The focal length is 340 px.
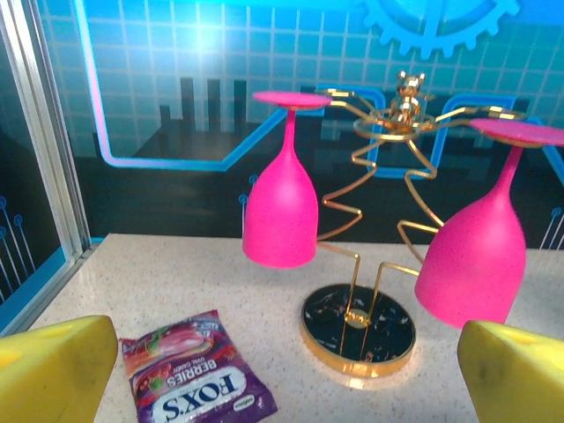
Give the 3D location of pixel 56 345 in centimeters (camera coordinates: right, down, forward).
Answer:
(-4.9, 2.9, 7.3)

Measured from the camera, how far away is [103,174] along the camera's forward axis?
0.624 meters

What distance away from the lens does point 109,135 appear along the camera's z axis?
1.940ft

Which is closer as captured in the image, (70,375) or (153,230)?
(70,375)

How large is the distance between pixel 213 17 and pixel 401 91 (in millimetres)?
331

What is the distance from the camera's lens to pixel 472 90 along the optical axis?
562mm

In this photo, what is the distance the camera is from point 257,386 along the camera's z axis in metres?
0.373

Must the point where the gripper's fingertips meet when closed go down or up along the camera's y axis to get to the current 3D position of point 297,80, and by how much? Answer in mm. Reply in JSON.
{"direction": "up", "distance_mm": 245}

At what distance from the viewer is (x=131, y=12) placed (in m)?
0.508

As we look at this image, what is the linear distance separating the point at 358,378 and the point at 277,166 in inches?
10.71

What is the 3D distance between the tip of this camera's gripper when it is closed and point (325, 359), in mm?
365

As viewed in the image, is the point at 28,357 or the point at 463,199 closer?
the point at 28,357

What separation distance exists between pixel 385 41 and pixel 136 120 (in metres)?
0.426

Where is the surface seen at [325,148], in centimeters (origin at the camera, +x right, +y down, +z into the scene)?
(7.7, -11.0, 60.7)

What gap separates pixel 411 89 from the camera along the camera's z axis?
0.330 meters

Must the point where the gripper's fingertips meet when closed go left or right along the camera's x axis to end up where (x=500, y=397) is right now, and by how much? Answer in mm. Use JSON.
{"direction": "right", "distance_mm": 48}

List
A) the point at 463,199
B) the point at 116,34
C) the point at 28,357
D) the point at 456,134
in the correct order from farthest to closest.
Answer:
the point at 463,199 > the point at 456,134 > the point at 116,34 > the point at 28,357

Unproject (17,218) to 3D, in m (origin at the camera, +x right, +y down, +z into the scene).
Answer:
(-0.409, 0.012, 0.524)

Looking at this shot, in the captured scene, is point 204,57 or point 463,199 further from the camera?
point 463,199

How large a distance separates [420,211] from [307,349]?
1.201 feet

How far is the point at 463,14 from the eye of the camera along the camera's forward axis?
0.513m

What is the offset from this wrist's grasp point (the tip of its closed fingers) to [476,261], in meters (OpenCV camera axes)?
(0.157, 0.007, 0.184)

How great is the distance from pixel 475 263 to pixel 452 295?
0.035 metres

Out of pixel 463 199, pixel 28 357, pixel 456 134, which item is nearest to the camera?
pixel 28 357

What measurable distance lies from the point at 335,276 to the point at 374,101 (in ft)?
0.986

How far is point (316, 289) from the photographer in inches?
20.50

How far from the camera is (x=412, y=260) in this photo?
0.643 m
